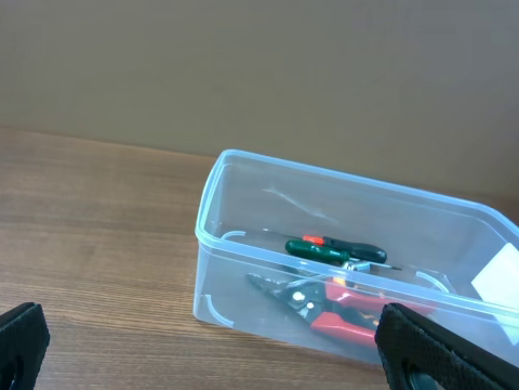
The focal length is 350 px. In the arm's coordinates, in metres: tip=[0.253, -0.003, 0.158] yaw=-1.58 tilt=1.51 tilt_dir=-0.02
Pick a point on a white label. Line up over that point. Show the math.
White label: at (510, 285)
Where the gripper would land: below the picture
Error right in the picture ≈ 0.319 m
Error up in the picture ≈ 0.191 m
Picture right, in the arm's axes = (cos(yaw), sin(yaw)) = (cos(-1.58), sin(-1.58)) = (-0.009, -1.000)
Picture up, in the arm's axes = (-sin(yaw), cos(yaw)) = (1.000, -0.009)
Move = error right * picture right + error up * picture up = 0.319 * (-0.009, -1.000) + 0.191 * (1.000, -0.009) = (0.188, -0.321) m
Target = tip + move = (0.253, -0.003) + (0.188, -0.321) = (0.441, -0.324) m
Length of the move = sqrt(0.188^2 + (-0.321)^2) = 0.372 m
Lined up before the move (within 0.02 m)? 0.372 >= 0.02, so no
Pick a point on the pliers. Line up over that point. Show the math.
Pliers: at (340, 312)
Where the gripper would land: below the picture
Error right in the picture ≈ 0.130 m
Error up in the picture ≈ 0.140 m
Picture right, in the arm's axes = (cos(yaw), sin(yaw)) = (cos(-1.58), sin(-1.58)) = (-0.009, -1.000)
Picture up, in the arm's axes = (-sin(yaw), cos(yaw)) = (1.000, -0.009)
Move = error right * picture right + error up * picture up = 0.130 * (-0.009, -1.000) + 0.140 * (1.000, -0.009) = (0.139, -0.131) m
Target = tip + move = (0.253, -0.003) + (0.139, -0.131) = (0.392, -0.134) m
Length of the move = sqrt(0.139^2 + (-0.131)^2) = 0.191 m
Lined up before the move (within 0.02 m)? 0.191 >= 0.02, so no
